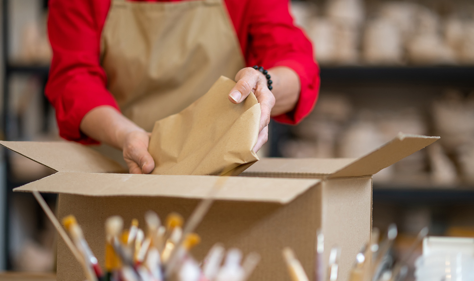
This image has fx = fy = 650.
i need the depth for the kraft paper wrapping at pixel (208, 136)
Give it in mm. The camera is separated from the kraft paper wrapping at pixel (208, 136) by 1125 millimetres.
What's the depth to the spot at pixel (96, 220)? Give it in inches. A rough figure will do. The estimated depth of the spot at pixel (96, 220) from the camera is 42 inches.
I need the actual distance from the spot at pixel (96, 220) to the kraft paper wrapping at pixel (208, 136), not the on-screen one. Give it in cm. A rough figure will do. The 3D distance between the spot at pixel (96, 220) and the kraft paper wrapping at pixel (208, 136) comes to 23 centimetres.
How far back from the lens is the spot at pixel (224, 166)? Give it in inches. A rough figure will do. The camera is separated from the spot at pixel (224, 166) by 41 inches.
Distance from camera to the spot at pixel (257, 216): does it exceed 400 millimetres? yes
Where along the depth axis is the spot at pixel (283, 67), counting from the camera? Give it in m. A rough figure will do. The distance between the lens and the spot at pixel (283, 67) is 1.42 metres.
